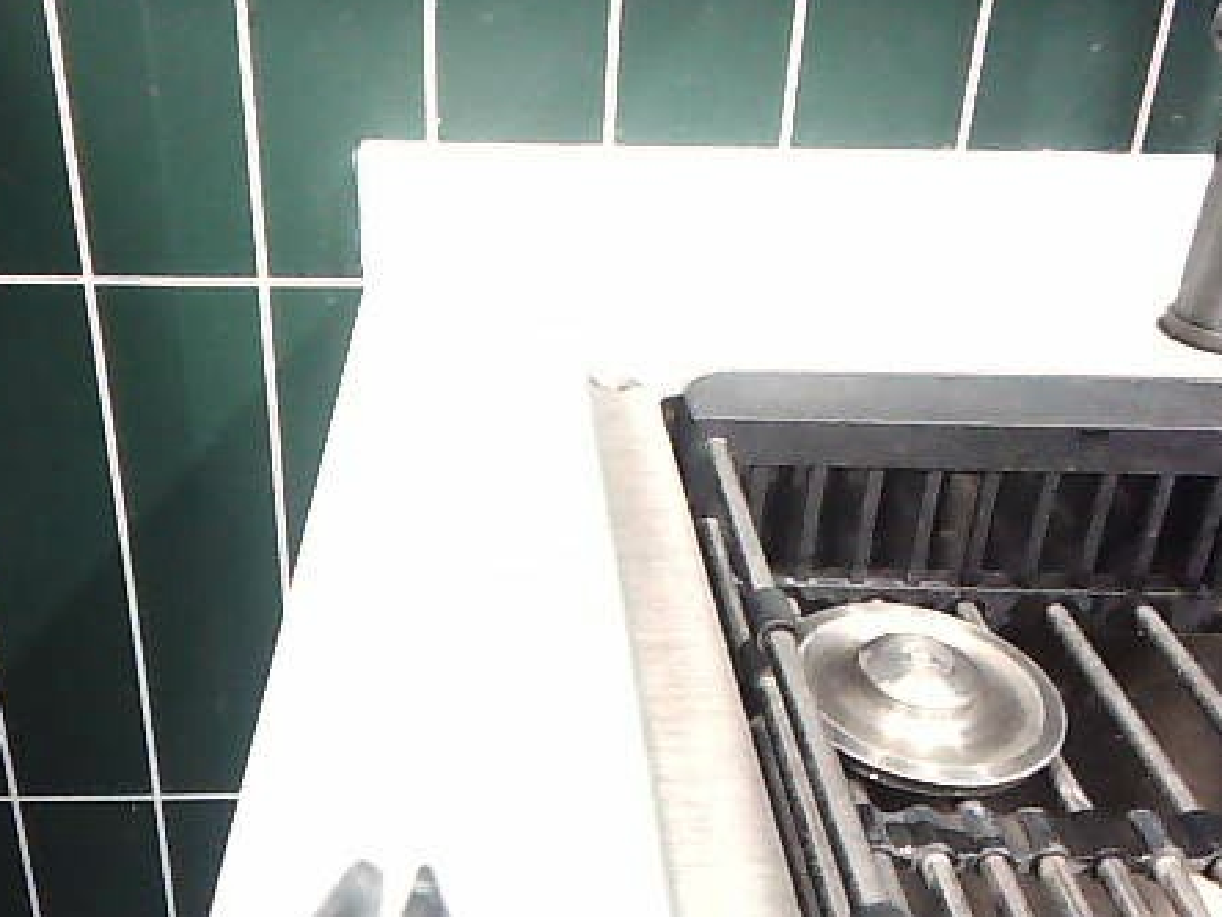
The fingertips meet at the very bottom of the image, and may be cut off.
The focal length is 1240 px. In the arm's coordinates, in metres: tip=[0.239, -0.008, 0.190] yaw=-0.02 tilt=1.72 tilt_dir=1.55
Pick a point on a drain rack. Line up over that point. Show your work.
Drain rack: at (1044, 849)
Where the gripper would land: below the image
Error right in the image: about 0.152 m
Error up in the image: about 0.205 m
Image right, in the arm's axes = (cos(yaw), sin(yaw)) = (cos(-0.02), sin(-0.02)) = (1.000, -0.020)
Image up, in the arm's axes = (-sin(yaw), cos(yaw)) = (0.020, 1.000)
Move = error right * image right + error up * image up = 0.152 * (1.000, -0.020) + 0.205 * (0.020, 1.000) = (0.156, 0.202) m
Goal = tip + move = (0.239, -0.008) + (0.156, 0.202) = (0.395, 0.194) m
Length of the move = sqrt(0.156^2 + 0.202^2) = 0.255 m
Lined up already (within 0.02 m)? 0.255 >= 0.02, so no
